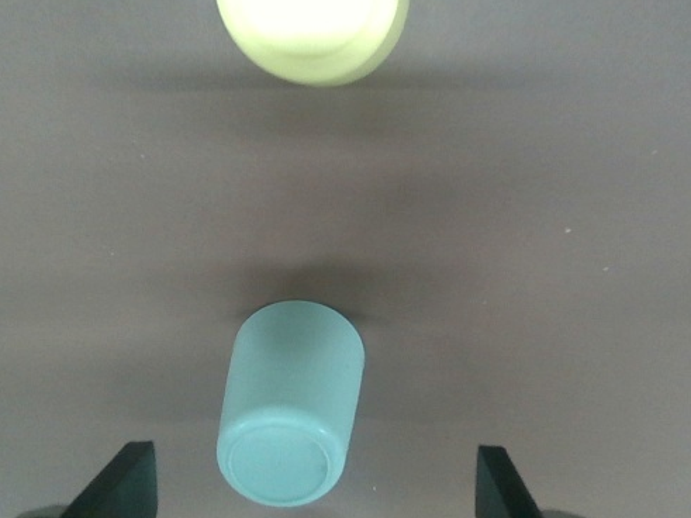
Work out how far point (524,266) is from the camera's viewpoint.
It's 0.287 metres away.
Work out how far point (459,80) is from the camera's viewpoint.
It's 0.250 metres away.
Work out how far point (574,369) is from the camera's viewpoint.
It's 0.312 metres away.
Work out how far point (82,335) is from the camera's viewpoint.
It's 0.308 metres away.
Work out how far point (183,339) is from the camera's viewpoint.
It's 0.309 metres away.
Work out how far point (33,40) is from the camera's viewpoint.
It's 0.246 metres away.
